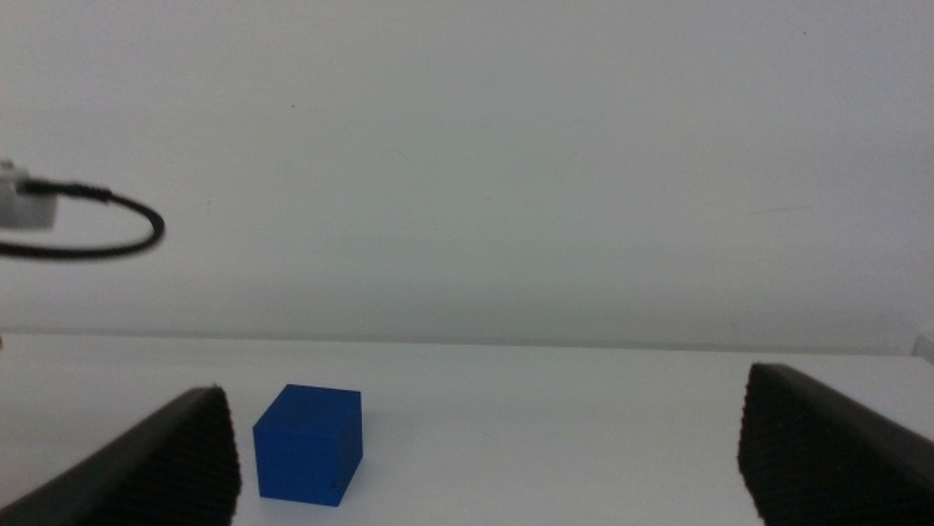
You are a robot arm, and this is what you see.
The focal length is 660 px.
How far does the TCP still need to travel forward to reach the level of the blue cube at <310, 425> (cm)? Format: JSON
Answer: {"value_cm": 24.6}
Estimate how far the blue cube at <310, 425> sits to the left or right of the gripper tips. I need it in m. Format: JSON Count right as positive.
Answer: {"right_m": -0.102}
